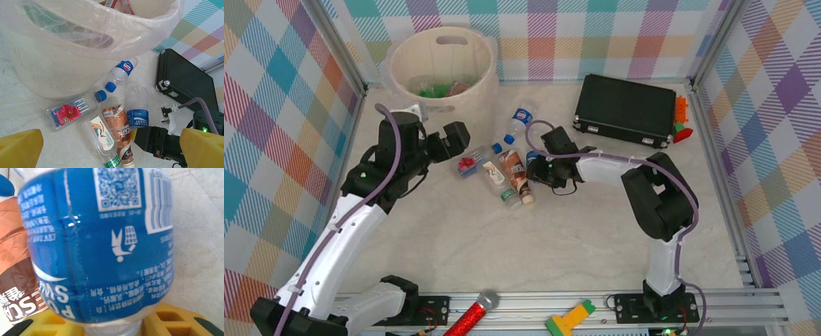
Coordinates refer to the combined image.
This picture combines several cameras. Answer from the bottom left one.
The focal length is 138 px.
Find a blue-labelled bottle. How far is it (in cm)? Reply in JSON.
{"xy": [105, 255], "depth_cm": 4.5}
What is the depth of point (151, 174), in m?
0.047
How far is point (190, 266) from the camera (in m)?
0.079
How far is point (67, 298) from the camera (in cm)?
4.9
